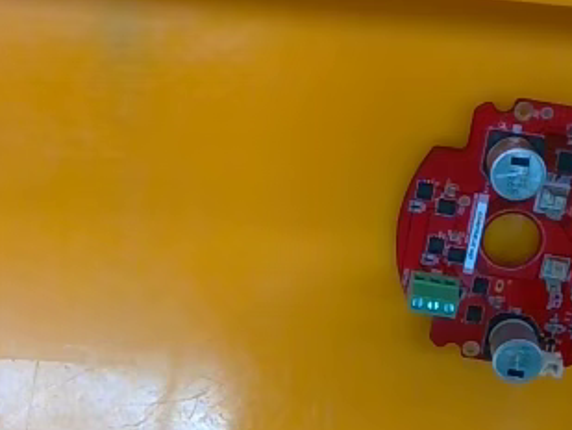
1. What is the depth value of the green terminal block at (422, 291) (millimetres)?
235 millimetres.
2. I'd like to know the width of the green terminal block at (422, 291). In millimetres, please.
16 millimetres.
